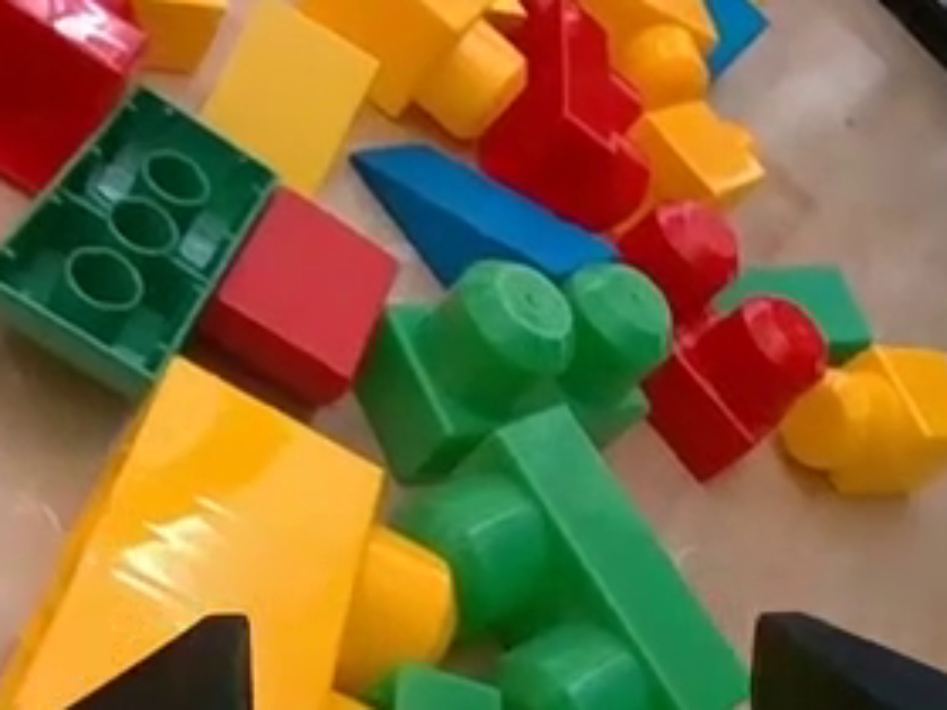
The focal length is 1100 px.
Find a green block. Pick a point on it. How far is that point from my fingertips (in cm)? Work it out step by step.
Where the fingertips would meet: at (492, 677), depth ≈ 11.0 cm
Green block: at (99, 275), depth ≈ 18.5 cm
Forward = object depth - fingertip depth = 18.5 - 11.0 = 7.5 cm
Right of the fingertips ≈ -5.9 cm
Down from the fingertips ≈ -5.5 cm
Distance = √(forward² + right² + down²) = √(7.5² + (-5.9)² + (-5.5)²) = 11.0 cm
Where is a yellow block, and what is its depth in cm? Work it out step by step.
Pixel: (295, 79)
Opposite edges: (225, 61), (349, 123)
Span in the image = √((349 - 225)² + (123 - 61)²) = 139 px
True span ≈ 3.0 cm
Depth = focal length × true span / span in the image = 1100 × 3.0 / 139 = 23.7 cm
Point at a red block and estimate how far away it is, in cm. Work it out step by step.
Pixel: (295, 305)
Opposite edges: (234, 259), (368, 337)
Span in the image = √((368 - 234)² + (337 - 259)²) = 155 px
True span ≈ 2.9 cm
Depth = focal length × true span / span in the image = 1100 × 2.9 / 155 = 20.6 cm
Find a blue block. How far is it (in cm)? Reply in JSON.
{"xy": [468, 221], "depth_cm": 25.9}
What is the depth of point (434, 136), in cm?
29.7
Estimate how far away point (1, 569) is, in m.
0.167
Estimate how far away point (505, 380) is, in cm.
20.6
